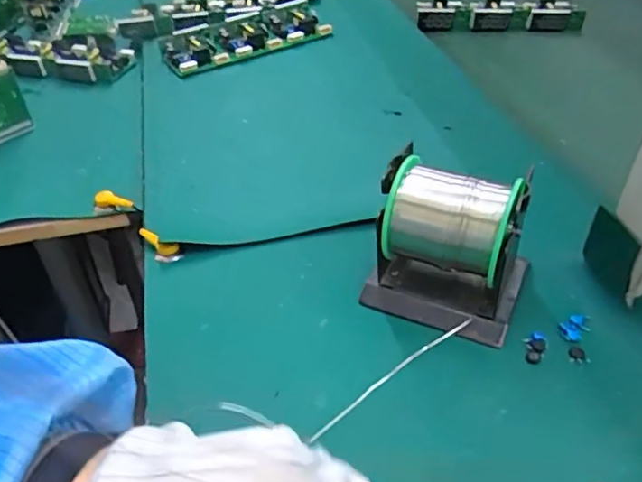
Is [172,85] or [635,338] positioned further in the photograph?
[172,85]

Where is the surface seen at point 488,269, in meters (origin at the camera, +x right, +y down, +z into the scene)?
(0.101, 0.017, 0.352)

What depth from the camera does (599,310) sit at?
14.32 inches

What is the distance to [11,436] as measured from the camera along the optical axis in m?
0.230

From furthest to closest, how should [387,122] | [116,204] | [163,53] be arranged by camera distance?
[163,53]
[387,122]
[116,204]

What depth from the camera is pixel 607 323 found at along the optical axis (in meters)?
0.357

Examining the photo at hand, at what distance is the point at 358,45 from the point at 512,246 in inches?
16.86

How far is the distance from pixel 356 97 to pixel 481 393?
1.211 feet

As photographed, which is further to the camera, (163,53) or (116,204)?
(163,53)

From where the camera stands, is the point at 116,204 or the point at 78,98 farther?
the point at 78,98

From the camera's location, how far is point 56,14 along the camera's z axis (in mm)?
845

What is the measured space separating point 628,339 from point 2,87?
61.0cm

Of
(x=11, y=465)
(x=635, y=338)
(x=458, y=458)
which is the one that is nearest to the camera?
(x=11, y=465)

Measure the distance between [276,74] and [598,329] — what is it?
0.459 metres

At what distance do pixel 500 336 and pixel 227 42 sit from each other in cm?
51.6

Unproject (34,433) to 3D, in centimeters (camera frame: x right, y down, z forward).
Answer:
(-11.6, 7.8, 23.1)

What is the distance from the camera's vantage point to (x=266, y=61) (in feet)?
2.286

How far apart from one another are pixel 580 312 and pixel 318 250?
0.589 feet

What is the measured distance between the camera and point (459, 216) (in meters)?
0.355

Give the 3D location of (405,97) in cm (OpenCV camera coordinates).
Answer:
(8.6, -14.5, 59.5)

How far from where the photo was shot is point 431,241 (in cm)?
36.3

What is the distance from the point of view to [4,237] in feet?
1.657

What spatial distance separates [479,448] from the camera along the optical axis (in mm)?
310
